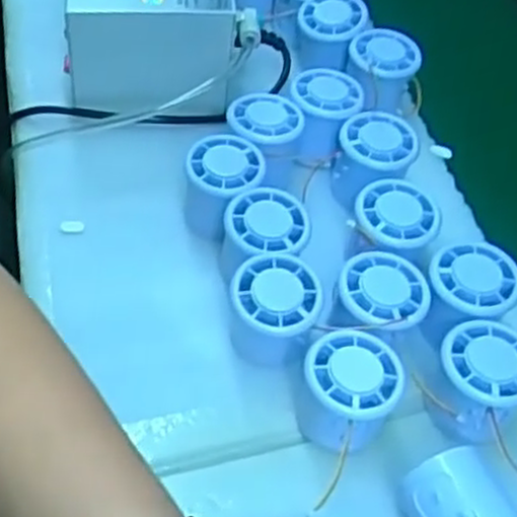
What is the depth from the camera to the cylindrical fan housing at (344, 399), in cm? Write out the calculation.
Edge pixels: (350, 329), (350, 451)
Actual size across the line of sight ≈ 7.3 cm
Size in the image = 451 − 329 = 122 px
Focal length ≈ 800 px
Depth = focal length × actual size / size in the image = 800 × 7.3 / 122 = 47.9 cm
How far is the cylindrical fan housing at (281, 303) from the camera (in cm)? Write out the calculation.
Edge pixels: (276, 253), (276, 366)
Actual size across the line of sight ≈ 7.2 cm
Size in the image = 366 − 253 = 113 px
Depth = focal length × actual size / size in the image = 800 × 7.2 / 113 = 51.0 cm
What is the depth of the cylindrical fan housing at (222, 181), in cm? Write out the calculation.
Edge pixels: (219, 134), (219, 239)
Actual size across the line of sight ≈ 7.6 cm
Size in the image = 239 − 134 = 105 px
Depth = focal length × actual size / size in the image = 800 × 7.6 / 105 = 57.9 cm
